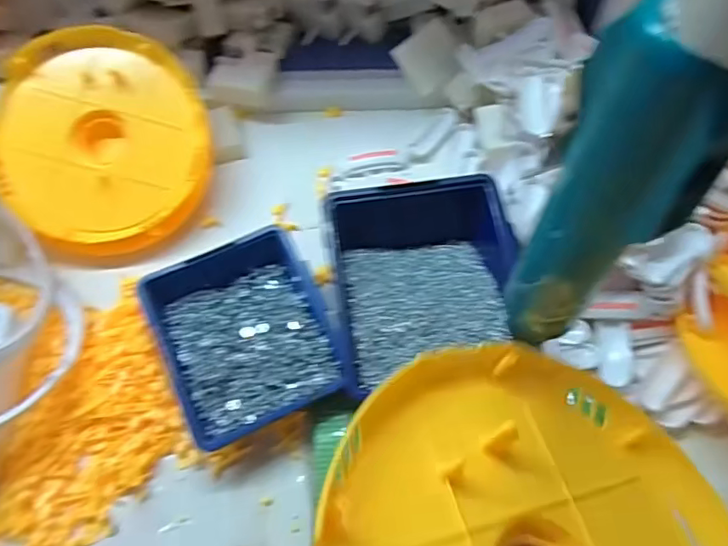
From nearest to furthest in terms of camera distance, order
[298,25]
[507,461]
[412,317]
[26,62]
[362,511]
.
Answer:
[362,511], [507,461], [412,317], [26,62], [298,25]

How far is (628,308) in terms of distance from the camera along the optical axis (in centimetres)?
45.2

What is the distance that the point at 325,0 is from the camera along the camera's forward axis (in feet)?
1.929

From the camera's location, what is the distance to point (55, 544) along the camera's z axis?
385 millimetres

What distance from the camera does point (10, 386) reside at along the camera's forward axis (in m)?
0.429

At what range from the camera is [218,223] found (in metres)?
0.530

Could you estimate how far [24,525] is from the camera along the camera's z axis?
39.7 cm

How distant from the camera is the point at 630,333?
17.60 inches

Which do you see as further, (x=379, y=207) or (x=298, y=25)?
(x=298, y=25)

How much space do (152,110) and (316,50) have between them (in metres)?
0.199

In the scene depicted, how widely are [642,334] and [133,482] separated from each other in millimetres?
403

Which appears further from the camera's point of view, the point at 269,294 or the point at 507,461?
the point at 269,294

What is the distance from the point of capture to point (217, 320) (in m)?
0.439

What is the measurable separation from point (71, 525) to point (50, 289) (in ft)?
0.614

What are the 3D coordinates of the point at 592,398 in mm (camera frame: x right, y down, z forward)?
(108, 59, 264)

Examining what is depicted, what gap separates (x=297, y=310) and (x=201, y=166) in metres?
0.174

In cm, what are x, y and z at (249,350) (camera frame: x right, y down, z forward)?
(-8.6, 5.9, 42.6)

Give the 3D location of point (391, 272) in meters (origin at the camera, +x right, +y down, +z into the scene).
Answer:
(0.023, 0.000, 0.465)

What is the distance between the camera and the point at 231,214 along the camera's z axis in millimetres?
536

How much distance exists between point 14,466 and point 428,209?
390 millimetres

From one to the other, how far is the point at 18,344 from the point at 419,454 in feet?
1.187

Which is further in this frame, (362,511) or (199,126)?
(199,126)

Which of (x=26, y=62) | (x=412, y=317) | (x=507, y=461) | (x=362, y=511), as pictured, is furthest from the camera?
(x=26, y=62)
